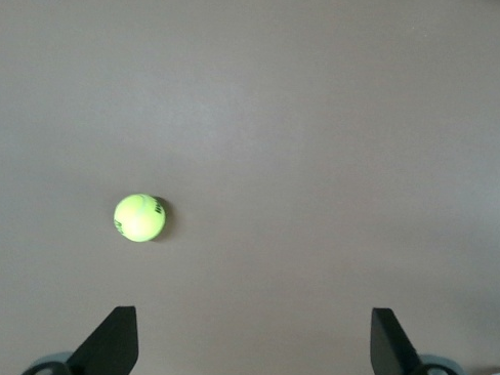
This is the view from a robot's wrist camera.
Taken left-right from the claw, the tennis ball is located 18.4 cm to the left.
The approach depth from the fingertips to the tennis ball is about 38.7 cm.
